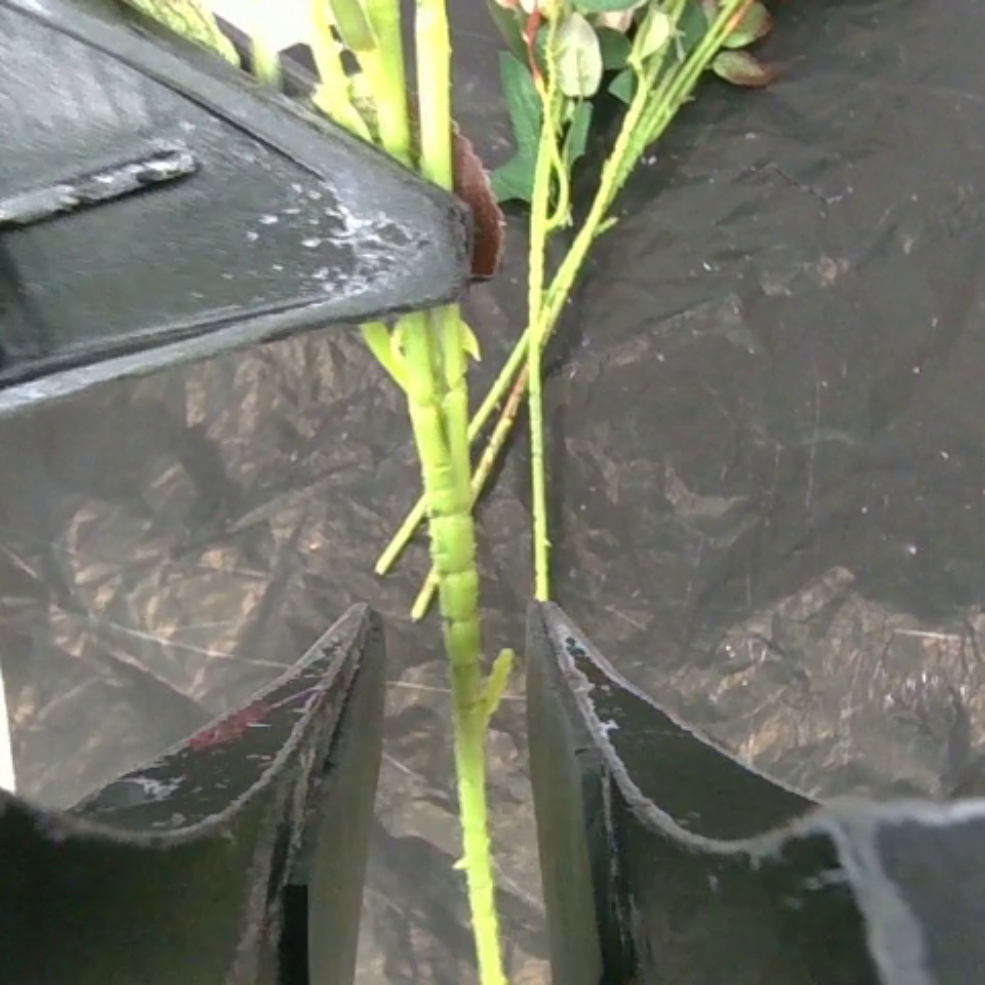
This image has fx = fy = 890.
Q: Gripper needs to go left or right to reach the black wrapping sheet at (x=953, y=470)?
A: Should be right.
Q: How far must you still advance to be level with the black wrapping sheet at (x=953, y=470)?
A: Close to 14.4cm.
